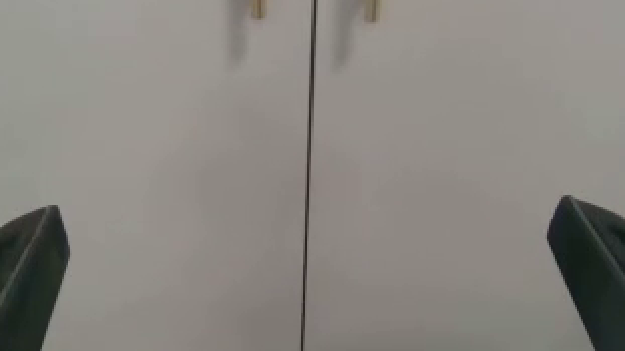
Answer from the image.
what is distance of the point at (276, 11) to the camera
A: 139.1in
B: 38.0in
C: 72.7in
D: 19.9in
D
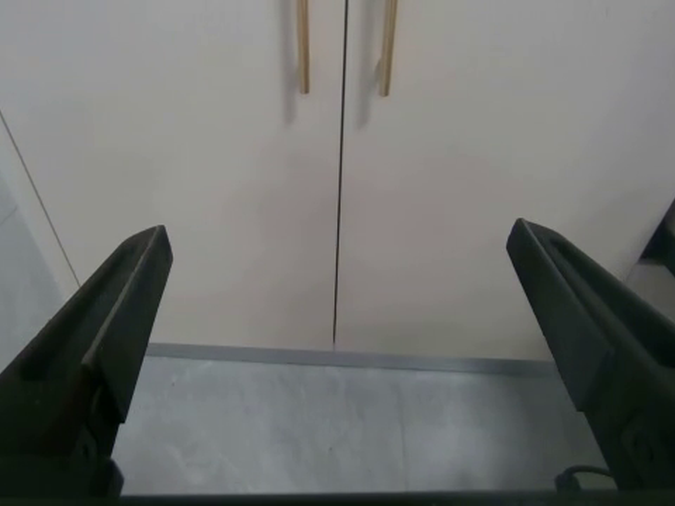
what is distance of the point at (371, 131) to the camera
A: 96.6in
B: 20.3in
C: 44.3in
B
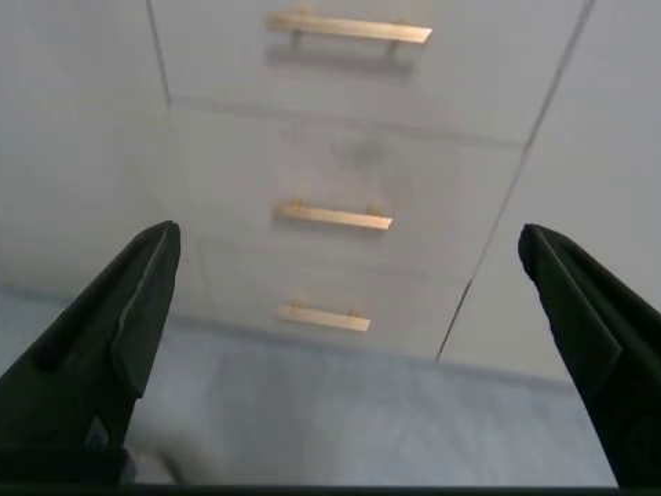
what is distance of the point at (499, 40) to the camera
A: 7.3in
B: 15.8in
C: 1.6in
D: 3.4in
B
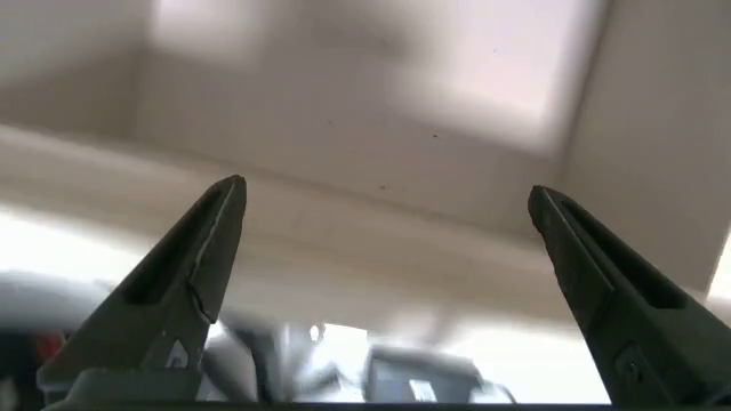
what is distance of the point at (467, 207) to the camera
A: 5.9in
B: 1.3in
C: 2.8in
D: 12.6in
D
